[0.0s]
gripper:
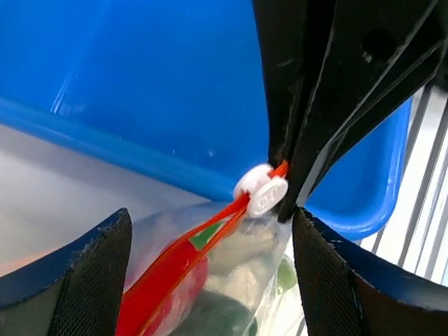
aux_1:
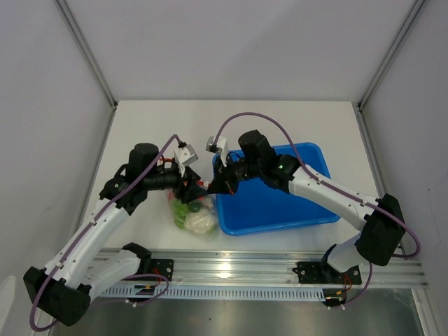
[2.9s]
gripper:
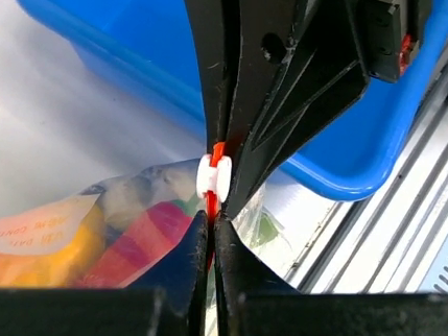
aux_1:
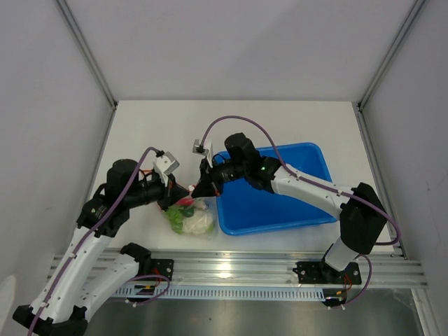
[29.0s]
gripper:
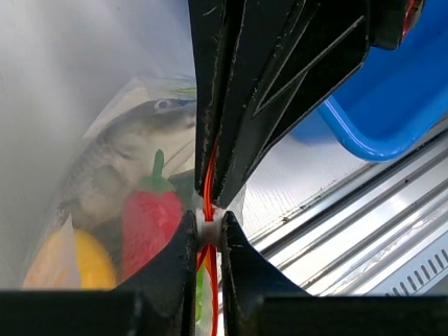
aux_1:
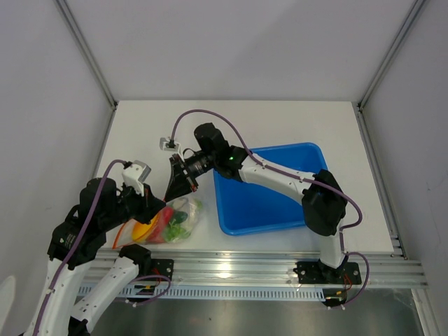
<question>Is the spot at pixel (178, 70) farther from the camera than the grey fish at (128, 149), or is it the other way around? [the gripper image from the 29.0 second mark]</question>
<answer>The spot at pixel (178, 70)</answer>
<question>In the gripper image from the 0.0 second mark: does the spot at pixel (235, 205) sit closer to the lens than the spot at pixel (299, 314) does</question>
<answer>Yes</answer>
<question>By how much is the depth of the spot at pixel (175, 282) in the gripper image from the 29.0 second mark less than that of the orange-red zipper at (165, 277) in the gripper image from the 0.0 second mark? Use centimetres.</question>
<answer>6.9 centimeters</answer>
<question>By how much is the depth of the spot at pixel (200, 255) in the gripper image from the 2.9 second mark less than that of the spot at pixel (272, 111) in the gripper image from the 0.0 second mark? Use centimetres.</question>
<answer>2.9 centimeters</answer>
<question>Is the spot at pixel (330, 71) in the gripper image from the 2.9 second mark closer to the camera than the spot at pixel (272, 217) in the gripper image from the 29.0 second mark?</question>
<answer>Yes</answer>
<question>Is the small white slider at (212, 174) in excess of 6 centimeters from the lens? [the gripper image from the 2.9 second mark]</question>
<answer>Yes</answer>
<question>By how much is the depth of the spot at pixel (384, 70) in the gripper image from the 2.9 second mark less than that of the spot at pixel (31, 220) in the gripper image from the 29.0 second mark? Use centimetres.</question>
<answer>20.6 centimeters</answer>
